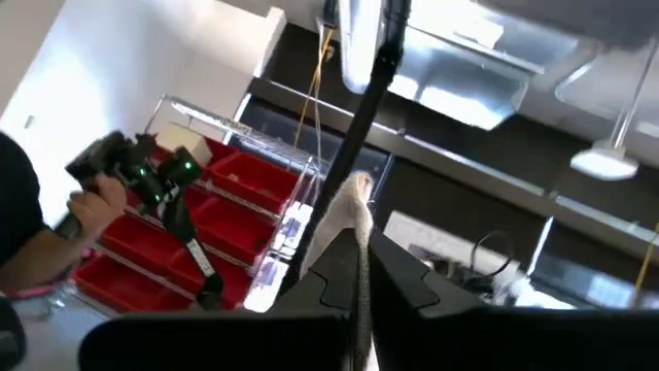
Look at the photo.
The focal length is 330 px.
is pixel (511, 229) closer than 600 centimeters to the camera yep
